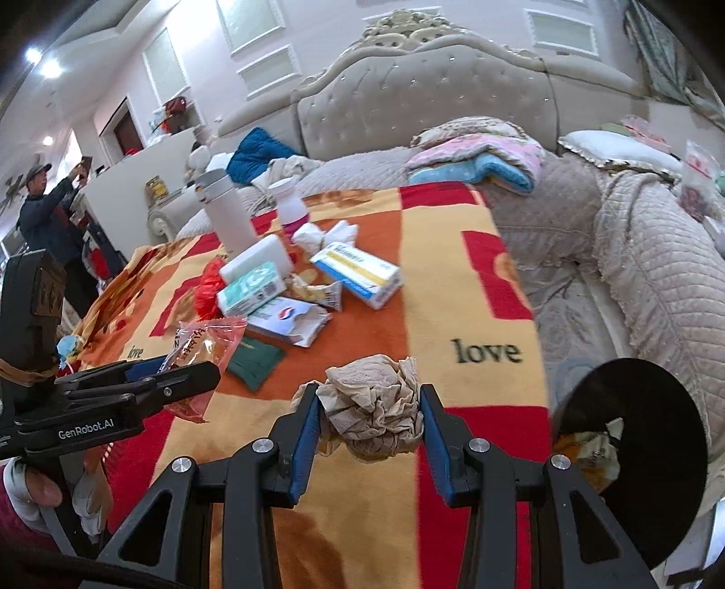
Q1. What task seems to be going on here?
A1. Clearing trash off a table

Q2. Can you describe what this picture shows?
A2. A gripper holds a crumpled ball of paper over a table with a red, orange and yellow cloth, where bottles, boxes and wrappers are scattered, with a tufted sofa behind and a person standing at the left.

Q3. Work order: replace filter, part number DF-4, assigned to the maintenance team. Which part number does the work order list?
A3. The work order lists part number DF-4.

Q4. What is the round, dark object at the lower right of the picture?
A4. It is a black bin with a crumpled wrapper inside.

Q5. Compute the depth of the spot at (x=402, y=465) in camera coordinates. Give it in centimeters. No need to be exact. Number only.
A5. 16

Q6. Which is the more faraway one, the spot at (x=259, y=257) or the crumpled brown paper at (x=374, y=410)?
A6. spot at (x=259, y=257)

